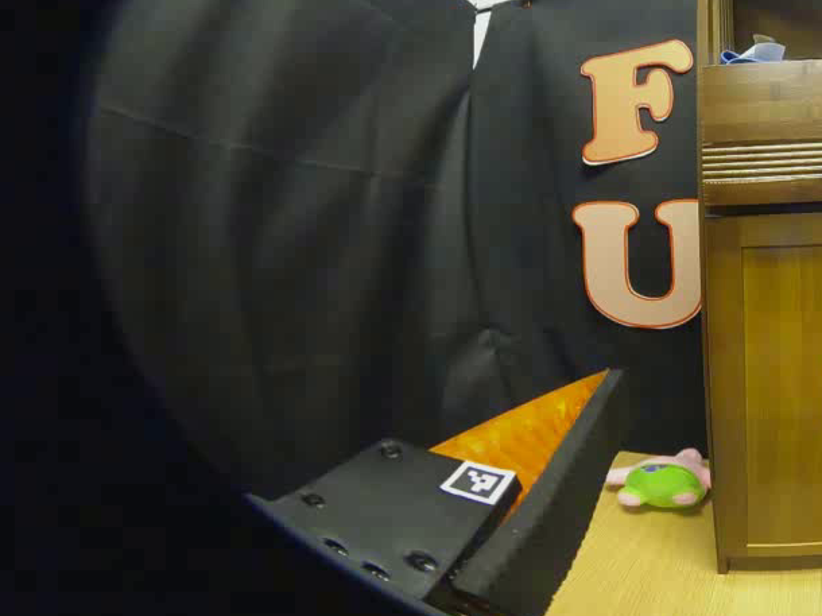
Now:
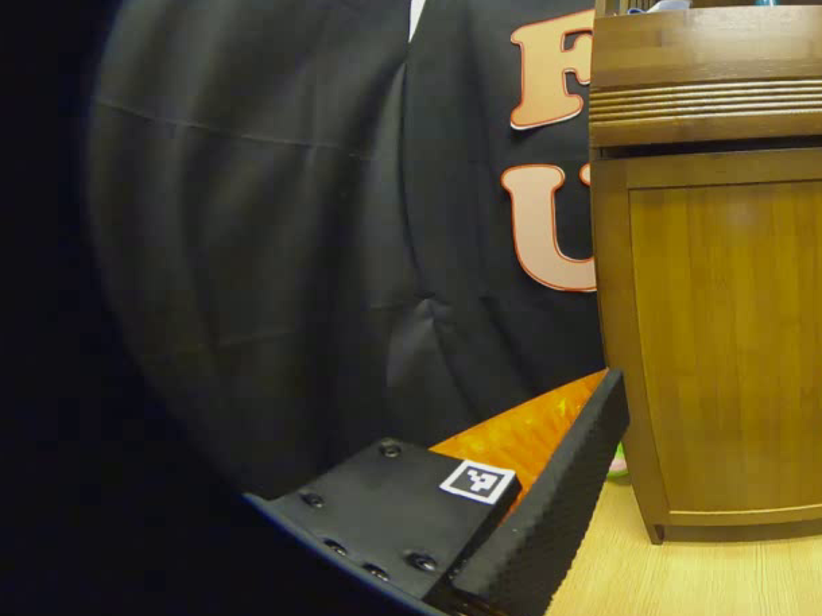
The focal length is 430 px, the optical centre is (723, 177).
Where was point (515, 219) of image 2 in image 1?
[586, 254]
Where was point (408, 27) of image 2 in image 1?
[472, 54]
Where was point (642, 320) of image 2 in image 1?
[749, 376]
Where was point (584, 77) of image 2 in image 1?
[659, 114]
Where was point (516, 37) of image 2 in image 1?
[586, 68]
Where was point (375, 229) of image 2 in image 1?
[438, 260]
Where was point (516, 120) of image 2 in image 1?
[588, 155]
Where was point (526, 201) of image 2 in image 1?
[597, 237]
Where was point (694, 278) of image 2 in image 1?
[805, 336]
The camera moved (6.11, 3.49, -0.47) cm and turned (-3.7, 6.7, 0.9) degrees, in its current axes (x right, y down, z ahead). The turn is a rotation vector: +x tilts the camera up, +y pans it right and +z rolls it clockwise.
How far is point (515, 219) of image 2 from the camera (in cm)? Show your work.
Match in image 1: (586, 254)
Lens distortion: too large to triangulate
Estimated depth ≈ 89.9 cm
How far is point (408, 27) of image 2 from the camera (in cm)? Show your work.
Match in image 1: (472, 54)
Lens distortion: too large to triangulate
Estimated depth ≈ 88.5 cm
